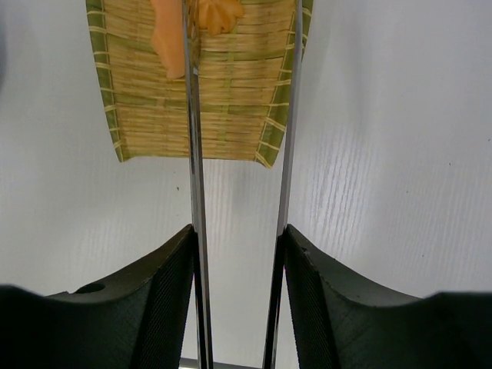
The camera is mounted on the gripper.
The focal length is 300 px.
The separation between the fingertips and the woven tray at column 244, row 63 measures 150 mm.
